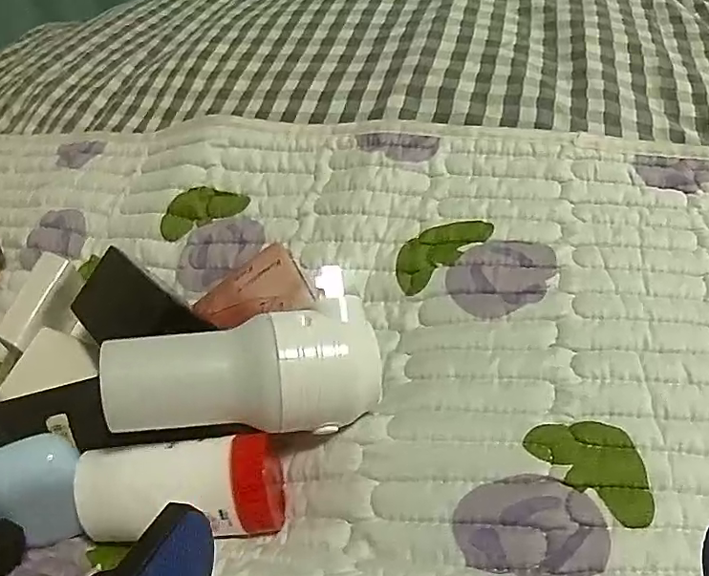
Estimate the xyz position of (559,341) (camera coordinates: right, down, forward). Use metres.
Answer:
(0.077, 0.020, 0.212)

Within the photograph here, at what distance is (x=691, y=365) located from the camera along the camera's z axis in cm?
18.9

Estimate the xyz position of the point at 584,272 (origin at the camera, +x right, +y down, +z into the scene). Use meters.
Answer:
(0.094, -0.007, 0.231)

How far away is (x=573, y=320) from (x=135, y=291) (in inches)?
7.13

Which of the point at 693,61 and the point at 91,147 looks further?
the point at 91,147

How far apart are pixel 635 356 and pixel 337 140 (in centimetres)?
19.2

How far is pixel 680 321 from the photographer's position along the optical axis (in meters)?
0.203

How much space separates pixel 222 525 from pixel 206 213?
0.564 feet

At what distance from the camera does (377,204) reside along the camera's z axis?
0.922 ft

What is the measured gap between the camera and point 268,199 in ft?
0.997

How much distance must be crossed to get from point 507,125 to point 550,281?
4.13 inches

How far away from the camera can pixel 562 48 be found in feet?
1.087

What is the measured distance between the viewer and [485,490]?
0.176 meters

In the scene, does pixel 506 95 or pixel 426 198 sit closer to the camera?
pixel 426 198

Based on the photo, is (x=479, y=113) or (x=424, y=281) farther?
(x=479, y=113)

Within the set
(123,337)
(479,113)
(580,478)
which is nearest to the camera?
(580,478)

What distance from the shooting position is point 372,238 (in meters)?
0.272

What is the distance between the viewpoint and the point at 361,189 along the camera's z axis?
288 mm

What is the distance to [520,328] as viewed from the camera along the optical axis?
220 millimetres

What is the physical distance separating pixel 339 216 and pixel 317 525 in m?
0.149

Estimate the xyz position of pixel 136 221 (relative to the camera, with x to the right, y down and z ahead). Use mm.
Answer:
(-123, -39, 314)

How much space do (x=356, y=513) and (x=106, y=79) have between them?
1.290ft

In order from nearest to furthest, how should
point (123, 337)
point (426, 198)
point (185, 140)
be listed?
point (123, 337)
point (426, 198)
point (185, 140)
